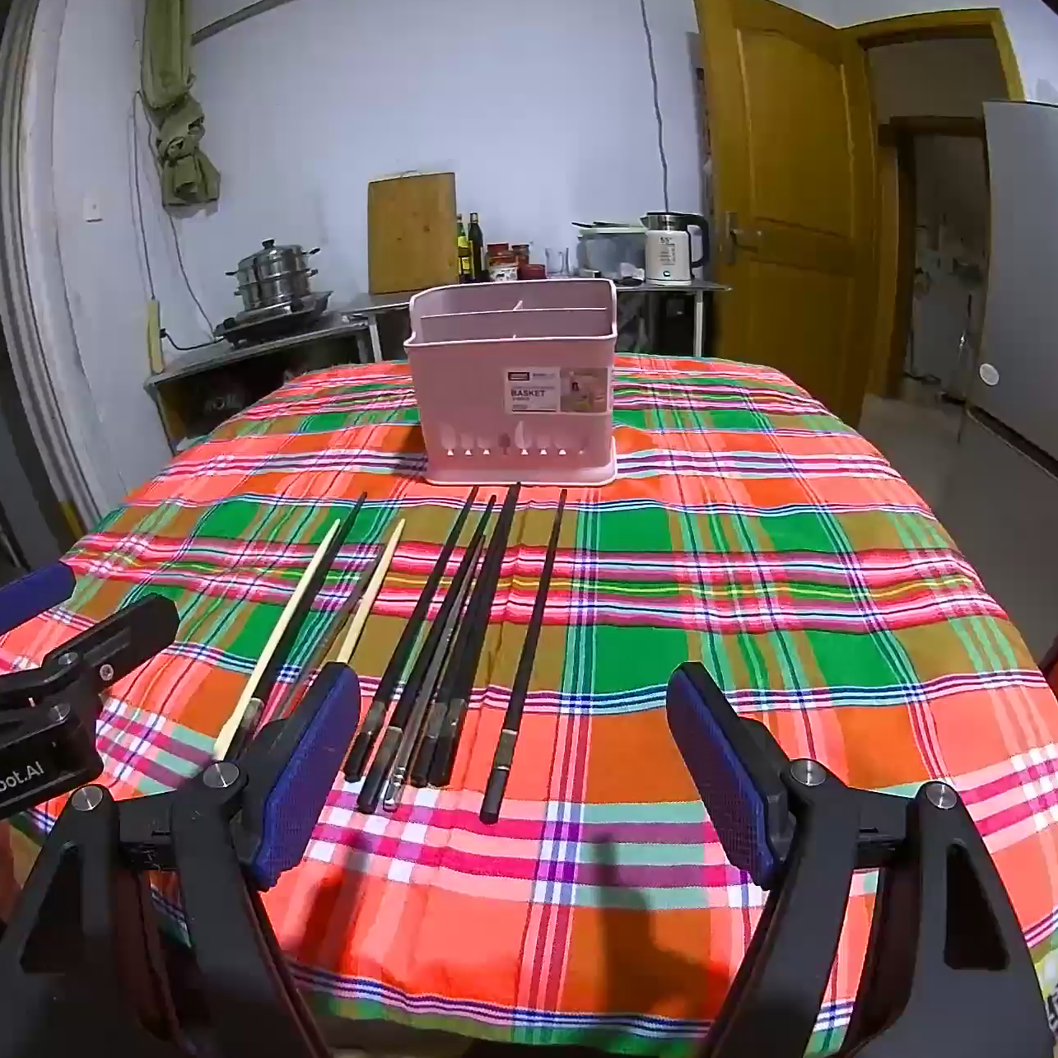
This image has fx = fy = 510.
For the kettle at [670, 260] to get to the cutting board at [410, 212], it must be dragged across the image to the left.
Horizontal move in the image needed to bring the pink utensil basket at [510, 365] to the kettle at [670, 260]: right.
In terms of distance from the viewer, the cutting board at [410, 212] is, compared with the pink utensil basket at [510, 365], farther.
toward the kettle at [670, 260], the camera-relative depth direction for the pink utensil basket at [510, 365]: farther
